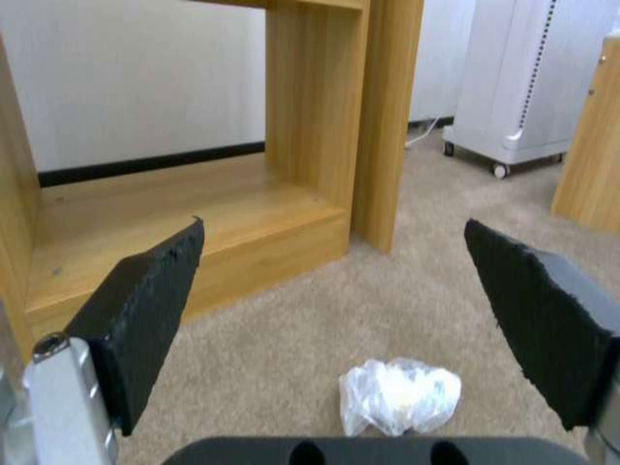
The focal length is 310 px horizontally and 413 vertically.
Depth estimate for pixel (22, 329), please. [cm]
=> About 40.2 centimetres.
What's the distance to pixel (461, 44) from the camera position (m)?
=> About 1.659 metres.
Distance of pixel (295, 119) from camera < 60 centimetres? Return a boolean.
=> False
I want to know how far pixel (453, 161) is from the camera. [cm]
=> About 132.2 centimetres.
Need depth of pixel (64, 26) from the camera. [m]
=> About 0.768 metres.
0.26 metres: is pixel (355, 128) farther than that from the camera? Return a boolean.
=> True
